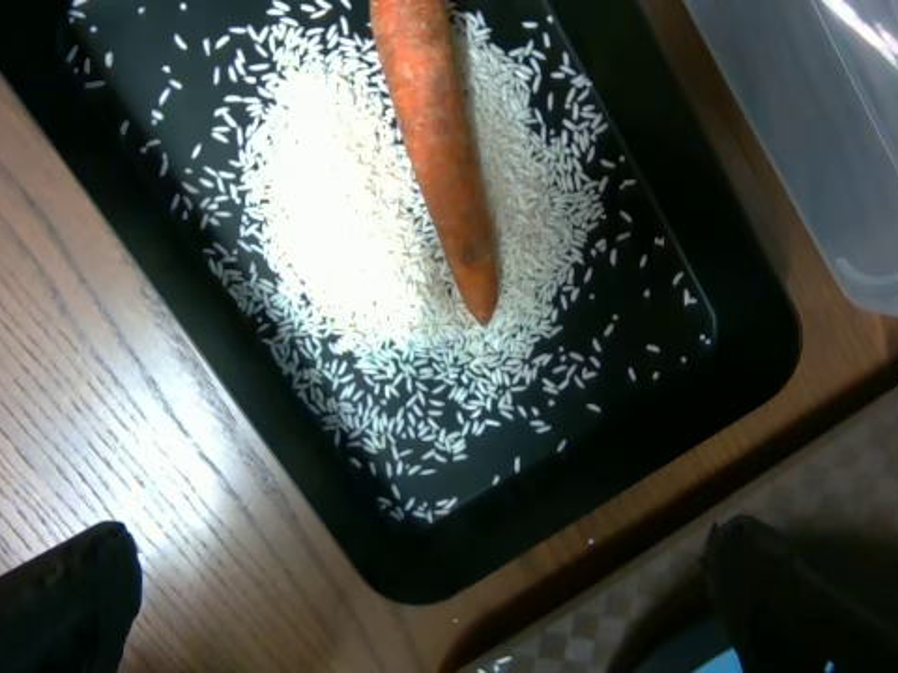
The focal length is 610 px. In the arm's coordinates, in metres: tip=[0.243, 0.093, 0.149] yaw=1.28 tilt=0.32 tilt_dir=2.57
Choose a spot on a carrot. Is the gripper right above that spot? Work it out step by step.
Carrot: pixel (412, 30)
Spot straight below the gripper: (382, 364)
Offset right in the picture ≈ 0.009 m
Offset up in the picture ≈ 0.121 m
Picture right, in the arm's axes = (cos(yaw), sin(yaw)) = (cos(1.28), sin(1.28)) = (0.287, 0.958)
Picture up, in the arm's axes = (-sin(yaw), cos(yaw)) = (-0.958, 0.287)
Move = offset right × picture right + offset up × picture up = 0.009 × (0.287, 0.958) + 0.121 × (-0.958, 0.287) = (-0.113, 0.043) m
Goal = tip + move = (0.243, 0.093) + (-0.113, 0.043) = (0.130, 0.136) m
Length of the move = √((-0.113)² + 0.043²) = 0.121 m
Lined up (within 0.02 m)? 0.121 ≥ 0.02, so no
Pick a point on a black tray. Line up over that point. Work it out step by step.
Black tray: pixel (421, 559)
Spot straight below the gripper: (382, 364)
Offset right in the picture ≈ 0.016 m
Offset up in the picture ≈ -0.081 m
Picture right, in the arm's axes = (cos(yaw), sin(yaw)) = (cos(1.28), sin(1.28)) = (0.287, 0.958)
Picture up, in the arm's axes = (-sin(yaw), cos(yaw)) = (-0.958, 0.287)
Move = offset right × picture right + offset up × picture up = 0.016 × (0.287, 0.958) + (-0.081) × (-0.958, 0.287) = (0.082, -0.008) m
Goal = tip + move = (0.243, 0.093) + (0.082, -0.008) = (0.325, 0.085) m
Length of the move = √(0.082² + (-0.008)²) = 0.082 m
Lined up already (within 0.02 m)? 0.082 ≥ 0.02, so no
